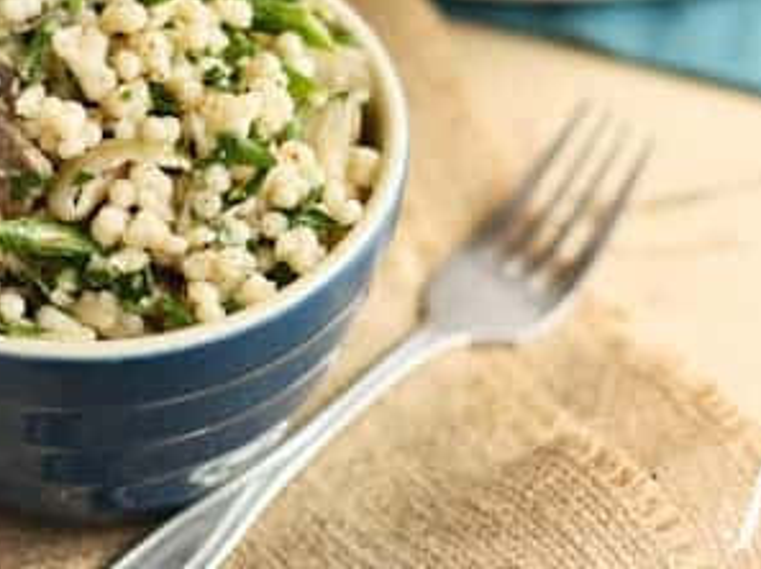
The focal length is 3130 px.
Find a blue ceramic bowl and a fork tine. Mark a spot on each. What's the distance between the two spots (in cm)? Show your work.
Blue ceramic bowl: at (98, 385), depth ≈ 51.7 cm
Fork tine: at (608, 219), depth ≈ 62.6 cm
Difference in the image plane ≈ 9.8 cm
Depth difference = 62.6 - 51.7 = 10.9 cm
Straight-line distance = √(difference in the image plane² + depth difference²) = √(9.8² + 10.9²) = 14.7 cm
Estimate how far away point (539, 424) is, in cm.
58.3
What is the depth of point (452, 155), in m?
0.641
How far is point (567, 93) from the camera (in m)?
0.684
